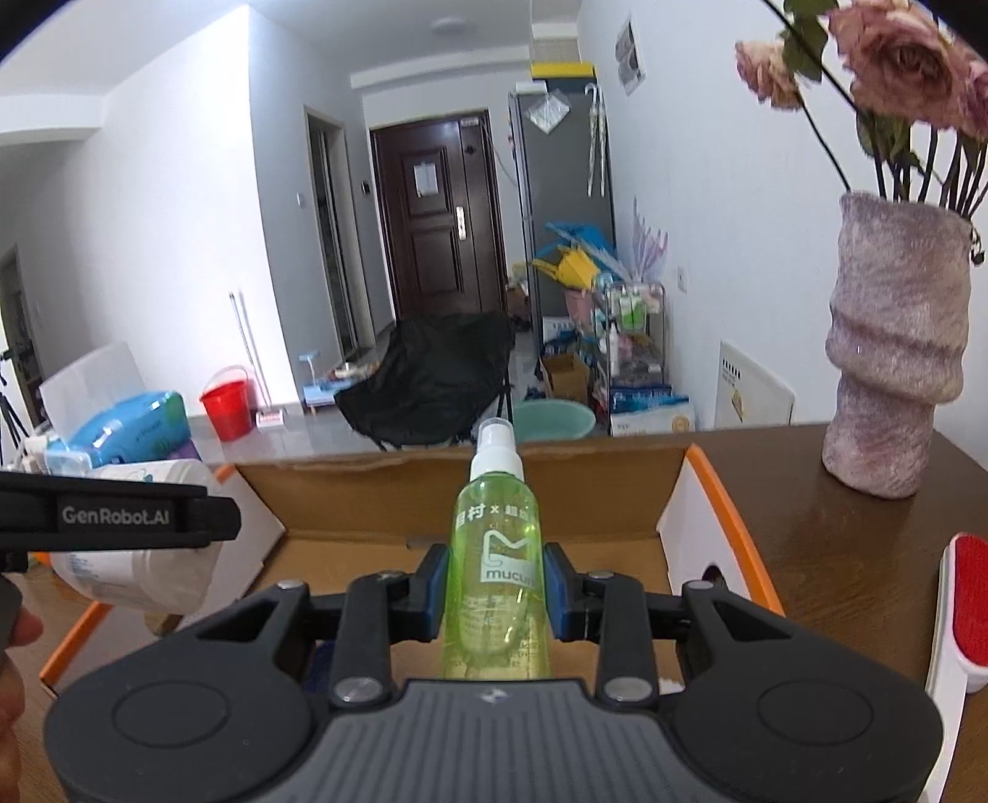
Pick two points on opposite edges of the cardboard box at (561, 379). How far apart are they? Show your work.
Real size ≈ 19.7 cm
Opposite edges: (545, 379), (588, 379)
Size in pixels = 588 − 545 = 43 px
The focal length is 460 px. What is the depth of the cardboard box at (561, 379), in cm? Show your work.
Depth = focal length × real size / size in pixels = 460 × 19.7 / 43 = 210.7 cm
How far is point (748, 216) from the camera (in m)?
0.92
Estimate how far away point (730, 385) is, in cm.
116.0
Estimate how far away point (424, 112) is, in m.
3.49
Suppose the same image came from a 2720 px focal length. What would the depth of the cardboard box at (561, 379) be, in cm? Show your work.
Depth = focal length × real size / size in pixels = 2720 × 19.7 / 43 = 1246.1 cm
